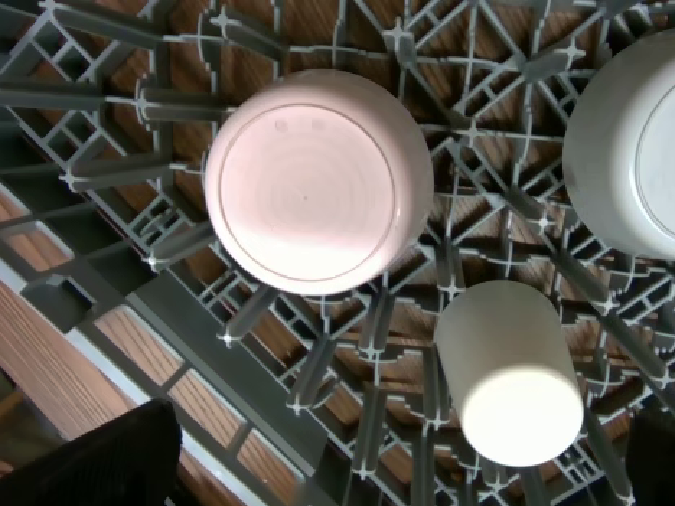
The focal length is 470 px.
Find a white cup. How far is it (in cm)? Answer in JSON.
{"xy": [505, 355], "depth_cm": 21.6}
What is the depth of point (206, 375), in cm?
28.3
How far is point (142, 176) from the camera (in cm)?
27.0
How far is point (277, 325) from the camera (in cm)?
33.2
